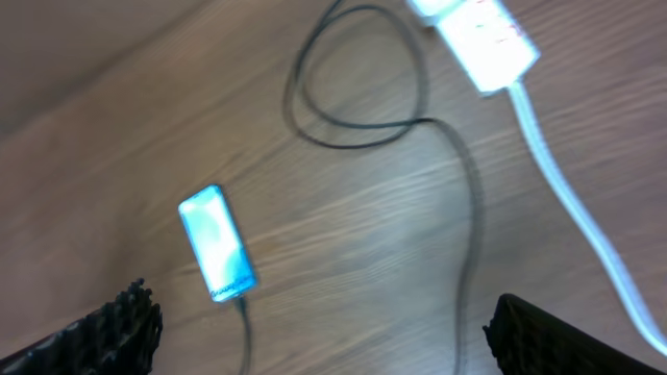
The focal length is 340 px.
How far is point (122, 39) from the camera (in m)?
0.547
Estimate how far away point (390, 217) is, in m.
0.418
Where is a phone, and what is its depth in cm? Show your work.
Pixel: (204, 211)
Endpoints: (198, 193), (236, 295)
Size in the image = sqrt((236 - 198)**2 + (295 - 193)**2) = 109 px
Actual size ~ 15.8 cm
Depth = focal length * actual size / size in the image = 340 * 15.8 / 109 = 49.3 cm
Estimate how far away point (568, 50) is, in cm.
37.0
